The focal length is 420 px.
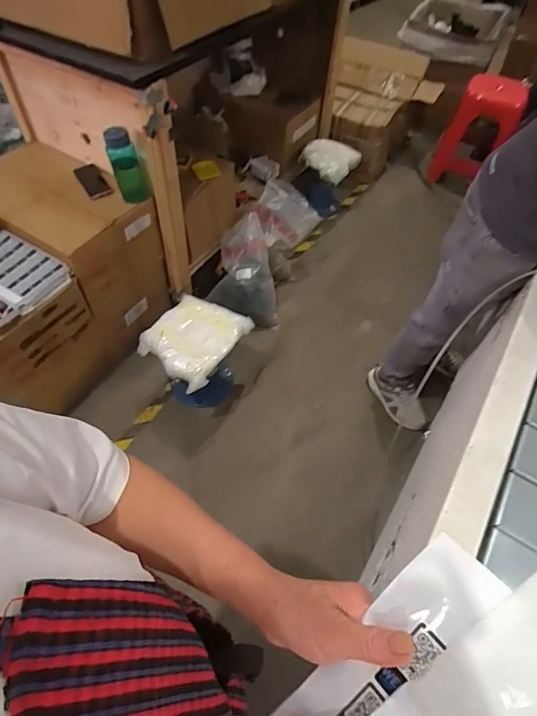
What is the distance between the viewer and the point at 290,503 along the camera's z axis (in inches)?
57.41

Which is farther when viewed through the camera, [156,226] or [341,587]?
[156,226]

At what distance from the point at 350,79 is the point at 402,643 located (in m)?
2.783

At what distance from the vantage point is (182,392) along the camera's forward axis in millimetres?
1534

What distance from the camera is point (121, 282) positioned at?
1497 millimetres

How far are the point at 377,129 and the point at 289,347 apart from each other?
150.0 centimetres

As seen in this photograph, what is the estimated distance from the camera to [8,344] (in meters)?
1.165

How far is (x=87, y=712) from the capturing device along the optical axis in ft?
0.655

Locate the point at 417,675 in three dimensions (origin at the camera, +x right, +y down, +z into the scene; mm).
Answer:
(94, 200, 263)

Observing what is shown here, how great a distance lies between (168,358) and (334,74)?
6.314 feet

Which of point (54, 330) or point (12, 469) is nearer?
point (12, 469)

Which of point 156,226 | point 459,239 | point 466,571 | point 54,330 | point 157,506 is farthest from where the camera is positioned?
point 156,226

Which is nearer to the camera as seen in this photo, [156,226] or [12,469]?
[12,469]

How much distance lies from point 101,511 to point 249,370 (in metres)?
1.318

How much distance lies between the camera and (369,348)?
174.8 cm

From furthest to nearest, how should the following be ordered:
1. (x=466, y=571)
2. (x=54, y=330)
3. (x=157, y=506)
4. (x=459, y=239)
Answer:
(x=54, y=330) > (x=459, y=239) > (x=157, y=506) > (x=466, y=571)

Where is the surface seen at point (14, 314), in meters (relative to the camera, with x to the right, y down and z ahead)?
(-0.689, -0.117, 1.129)

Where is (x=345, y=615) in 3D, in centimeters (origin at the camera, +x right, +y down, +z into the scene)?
(5.2, 17.4, 28.2)

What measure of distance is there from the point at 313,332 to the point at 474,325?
637 mm

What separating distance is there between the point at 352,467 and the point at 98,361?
100.3 centimetres

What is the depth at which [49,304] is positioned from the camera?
1198mm

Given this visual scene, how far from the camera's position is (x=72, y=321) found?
4.191 feet

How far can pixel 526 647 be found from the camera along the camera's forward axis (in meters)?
0.240
